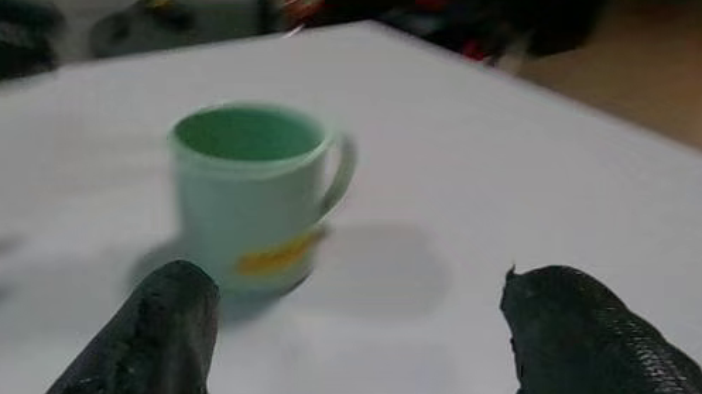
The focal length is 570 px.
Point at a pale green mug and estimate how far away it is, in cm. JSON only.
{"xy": [254, 202], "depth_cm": 26.9}
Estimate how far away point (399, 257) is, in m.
0.342
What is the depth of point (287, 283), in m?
0.313
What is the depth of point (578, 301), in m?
0.081
